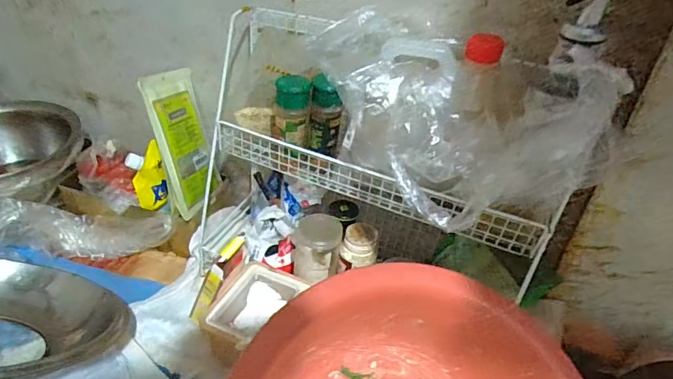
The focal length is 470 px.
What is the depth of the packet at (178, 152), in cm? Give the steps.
Edges: (161, 72), (195, 215)
Actual span ≈ 21.3 cm
Span in the image = √((195 - 161)² + (215 - 72)²) = 147 px
Depth = focal length · actual span / span in the image = 470 · 21.3 / 147 = 68.1 cm
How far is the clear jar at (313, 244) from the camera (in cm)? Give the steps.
Edges: (314, 213), (314, 284)
Actual span ≈ 8.7 cm
Span in the image = 284 - 213 = 71 px
Depth = focal length · actual span / span in the image = 470 · 8.7 / 71 = 57.6 cm
